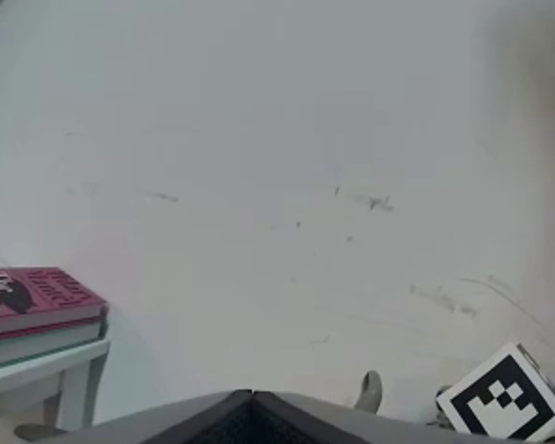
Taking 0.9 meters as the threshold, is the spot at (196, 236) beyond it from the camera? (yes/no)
No
